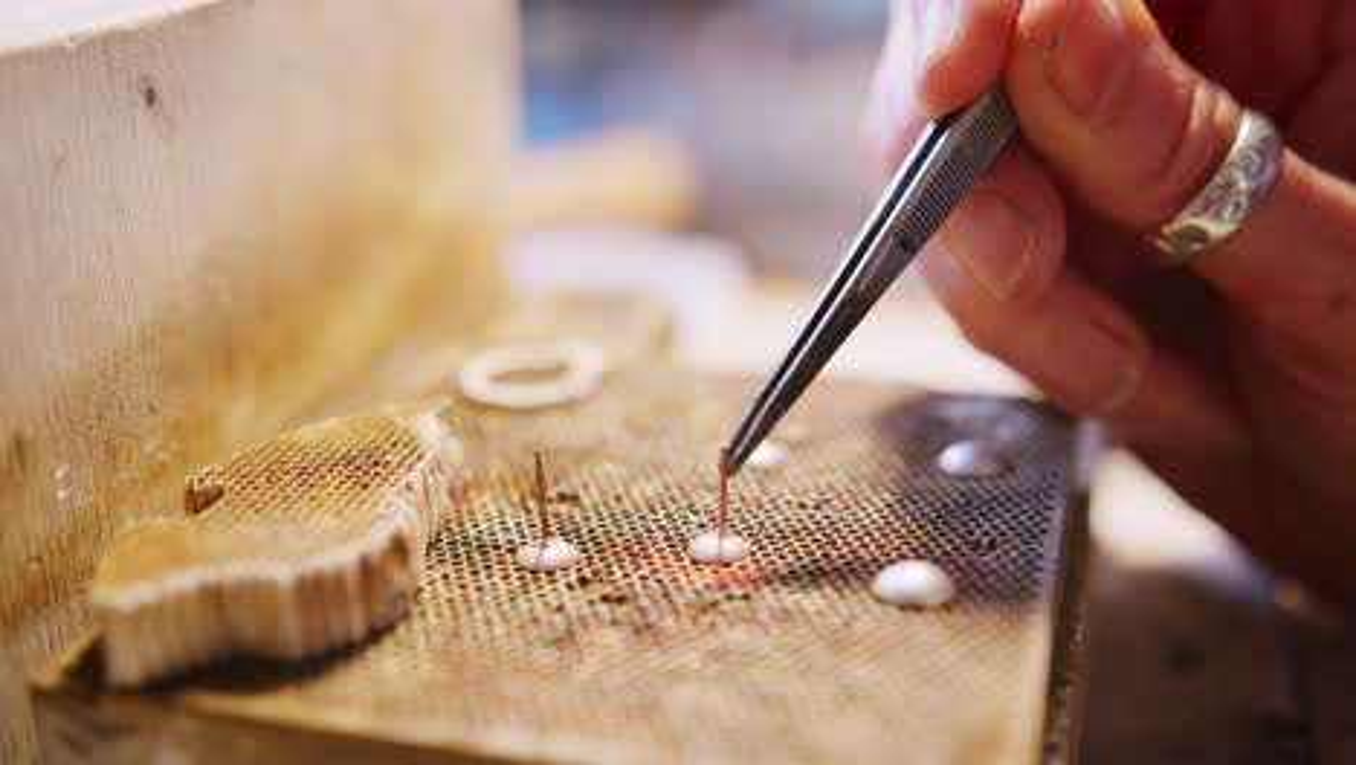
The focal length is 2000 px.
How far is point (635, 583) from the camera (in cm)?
23.7
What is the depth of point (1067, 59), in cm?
24.4
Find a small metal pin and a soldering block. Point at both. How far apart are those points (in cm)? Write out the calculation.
Small metal pin: pixel (722, 534), depth ~ 24.5 cm
Soldering block: pixel (279, 549), depth ~ 22.1 cm
Gap in the image plane ~ 4.9 cm
Depth gap = 24.5 - 22.1 = 2.4 cm
Straight-line distance = sqrt(gap in the image plane**2 + depth gap**2) = sqrt(4.9**2 + 2.4**2) = 5.5 cm
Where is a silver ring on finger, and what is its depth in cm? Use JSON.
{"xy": [1224, 195], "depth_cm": 25.7}
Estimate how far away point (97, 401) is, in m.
0.25
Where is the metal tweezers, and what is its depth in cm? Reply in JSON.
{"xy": [882, 250], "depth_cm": 24.7}
